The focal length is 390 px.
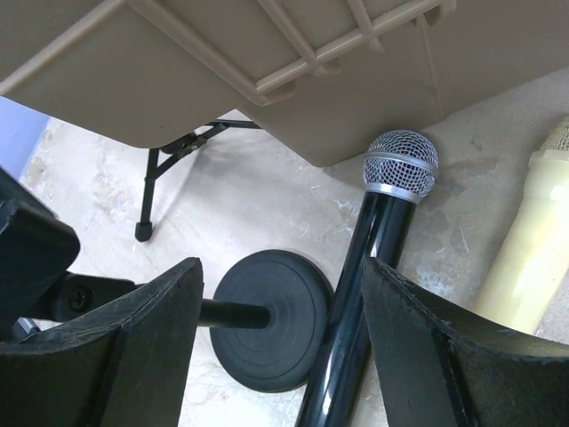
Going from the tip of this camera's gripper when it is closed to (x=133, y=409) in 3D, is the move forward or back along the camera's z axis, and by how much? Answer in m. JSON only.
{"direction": "back", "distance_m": 0.070}

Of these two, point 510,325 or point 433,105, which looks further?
point 433,105

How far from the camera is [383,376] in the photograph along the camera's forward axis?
0.12 m

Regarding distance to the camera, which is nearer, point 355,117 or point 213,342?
point 355,117

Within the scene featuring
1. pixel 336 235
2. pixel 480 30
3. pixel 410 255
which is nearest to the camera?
pixel 480 30

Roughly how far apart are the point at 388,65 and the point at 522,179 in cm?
12.5

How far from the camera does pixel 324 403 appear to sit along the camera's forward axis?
0.24 m

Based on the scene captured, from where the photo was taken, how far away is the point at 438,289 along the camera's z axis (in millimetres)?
260

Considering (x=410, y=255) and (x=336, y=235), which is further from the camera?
(x=336, y=235)

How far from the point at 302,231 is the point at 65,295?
195 millimetres

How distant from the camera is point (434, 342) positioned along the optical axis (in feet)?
0.27

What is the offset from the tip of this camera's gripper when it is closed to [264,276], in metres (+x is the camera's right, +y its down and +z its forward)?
(-0.014, 0.022, 0.162)

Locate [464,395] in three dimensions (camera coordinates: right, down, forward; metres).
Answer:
(0.032, 0.032, 0.068)

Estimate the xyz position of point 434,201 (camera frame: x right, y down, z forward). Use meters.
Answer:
(0.107, -0.009, 0.277)

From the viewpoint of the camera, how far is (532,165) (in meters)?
0.23

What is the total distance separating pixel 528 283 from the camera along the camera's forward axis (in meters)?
0.21

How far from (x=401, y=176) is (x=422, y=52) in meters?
0.07

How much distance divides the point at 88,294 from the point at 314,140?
0.17 m

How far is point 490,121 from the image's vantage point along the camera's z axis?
0.27 meters

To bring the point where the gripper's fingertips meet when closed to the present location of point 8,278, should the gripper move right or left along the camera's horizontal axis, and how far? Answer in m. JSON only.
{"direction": "left", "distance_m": 0.093}

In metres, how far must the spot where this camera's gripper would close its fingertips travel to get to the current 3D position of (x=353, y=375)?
0.13

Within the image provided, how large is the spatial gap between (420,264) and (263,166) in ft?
0.54

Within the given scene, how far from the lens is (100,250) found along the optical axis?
434mm

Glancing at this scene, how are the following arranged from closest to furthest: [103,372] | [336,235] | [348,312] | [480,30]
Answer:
[103,372], [480,30], [348,312], [336,235]

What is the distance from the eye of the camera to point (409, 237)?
0.914 feet

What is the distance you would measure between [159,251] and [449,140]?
0.935ft

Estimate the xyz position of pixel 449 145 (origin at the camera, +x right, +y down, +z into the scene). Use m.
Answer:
(0.121, -0.050, 0.283)
